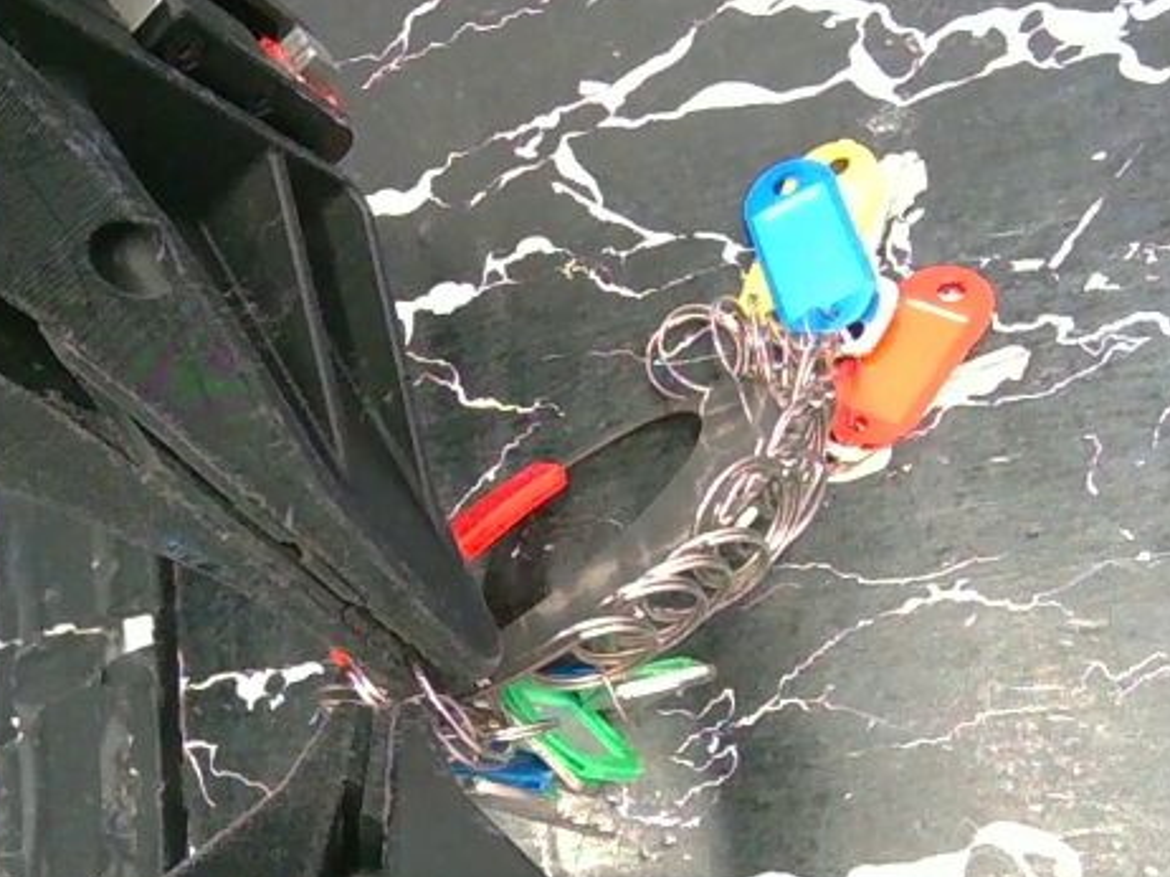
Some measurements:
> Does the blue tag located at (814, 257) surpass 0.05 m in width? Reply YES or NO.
NO.
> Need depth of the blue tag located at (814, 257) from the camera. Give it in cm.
~25.1 cm.
